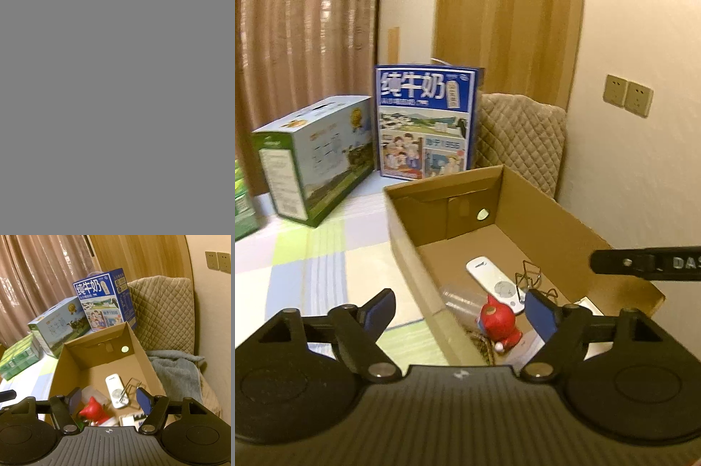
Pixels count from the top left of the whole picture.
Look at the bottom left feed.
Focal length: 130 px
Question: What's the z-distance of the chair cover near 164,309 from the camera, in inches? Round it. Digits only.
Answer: 25

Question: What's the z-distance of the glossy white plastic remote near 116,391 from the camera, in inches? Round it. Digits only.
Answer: 14

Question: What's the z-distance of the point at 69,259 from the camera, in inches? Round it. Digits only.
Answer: 42

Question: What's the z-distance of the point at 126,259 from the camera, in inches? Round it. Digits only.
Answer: 21

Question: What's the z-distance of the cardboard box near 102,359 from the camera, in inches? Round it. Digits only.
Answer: 18

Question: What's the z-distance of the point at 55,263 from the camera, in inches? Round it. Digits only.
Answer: 43

